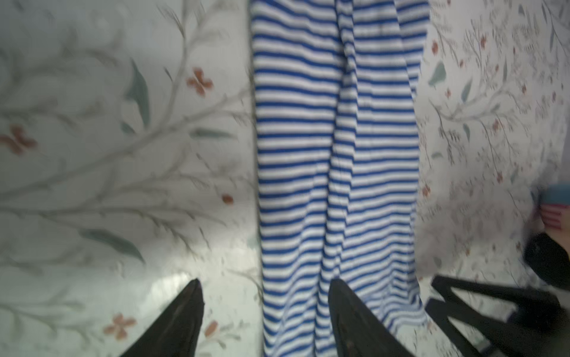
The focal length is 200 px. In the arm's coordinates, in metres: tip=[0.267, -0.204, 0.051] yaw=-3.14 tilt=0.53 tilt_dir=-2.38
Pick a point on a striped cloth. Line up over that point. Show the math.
Striped cloth: pixel (337, 52)
Where the gripper would land: (241, 249)
Offset right in the picture ≈ 0.071 m
Offset up in the picture ≈ 0.128 m
Picture right, in the arm's axes = (cos(yaw), sin(yaw)) = (cos(-3.14), sin(-3.14)) = (-1.000, -0.002)
Picture up, in the arm's axes = (-sin(yaw), cos(yaw)) = (0.002, -1.000)
Move = offset right × picture right + offset up × picture up = 0.071 × (-1.000, -0.002) + 0.128 × (0.002, -1.000) = (-0.071, -0.128) m
Goal = tip + move = (0.267, -0.204) + (-0.071, -0.128) = (0.196, -0.332) m
Length of the move = √((-0.071)² + (-0.128)²) = 0.146 m
Lined up already (within 0.02 m)? 0.146 ≥ 0.02, so no
